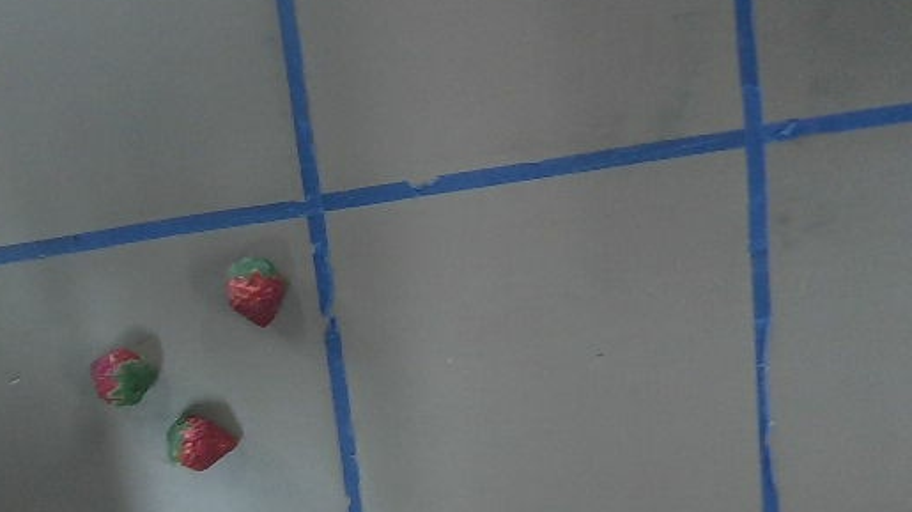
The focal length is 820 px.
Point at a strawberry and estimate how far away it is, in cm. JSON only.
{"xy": [257, 289], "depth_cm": 44.2}
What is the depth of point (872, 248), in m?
0.458
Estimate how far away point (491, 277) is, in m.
0.466
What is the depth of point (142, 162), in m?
0.458
